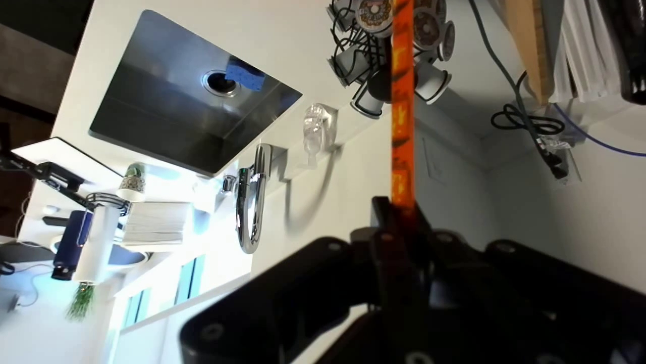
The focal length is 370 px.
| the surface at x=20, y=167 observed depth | 119.6 centimeters |
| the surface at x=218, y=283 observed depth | 146.0 centimeters |
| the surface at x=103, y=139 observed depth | 109.8 centimeters |
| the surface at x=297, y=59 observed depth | 87.3 centimeters |
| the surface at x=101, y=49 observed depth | 80.4 centimeters |
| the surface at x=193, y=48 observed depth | 102.0 centimeters |
